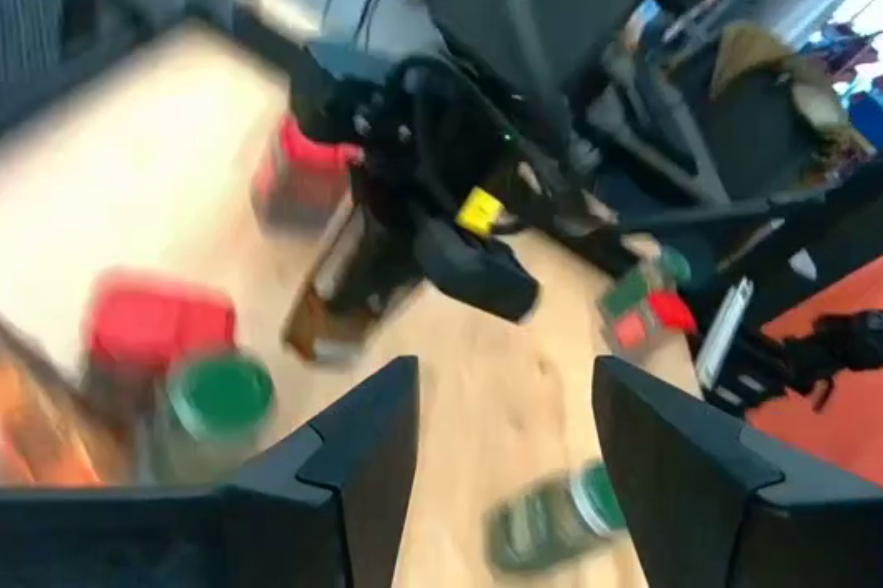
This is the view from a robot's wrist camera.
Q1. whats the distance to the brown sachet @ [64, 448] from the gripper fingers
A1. 203 mm

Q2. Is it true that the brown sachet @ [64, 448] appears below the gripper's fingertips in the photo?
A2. yes

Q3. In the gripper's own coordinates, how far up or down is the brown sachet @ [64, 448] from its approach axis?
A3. 77 mm down

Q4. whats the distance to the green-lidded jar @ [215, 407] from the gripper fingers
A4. 161 mm

